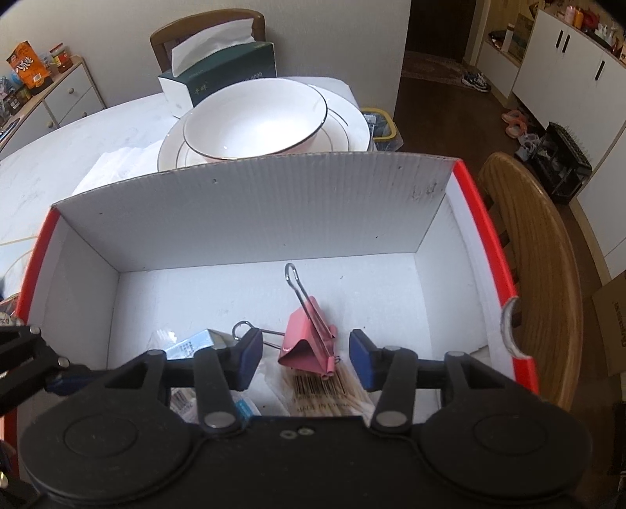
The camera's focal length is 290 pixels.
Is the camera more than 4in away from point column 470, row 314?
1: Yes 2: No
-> 1: Yes
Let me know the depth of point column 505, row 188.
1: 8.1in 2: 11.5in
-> 2: 11.5in
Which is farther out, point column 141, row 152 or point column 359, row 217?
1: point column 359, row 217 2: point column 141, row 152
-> 2: point column 141, row 152
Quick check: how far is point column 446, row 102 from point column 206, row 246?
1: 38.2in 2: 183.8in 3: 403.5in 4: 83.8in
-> 4: 83.8in
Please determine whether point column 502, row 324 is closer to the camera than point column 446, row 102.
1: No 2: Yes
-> 2: Yes
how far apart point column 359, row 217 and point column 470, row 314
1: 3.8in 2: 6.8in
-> 1: 3.8in
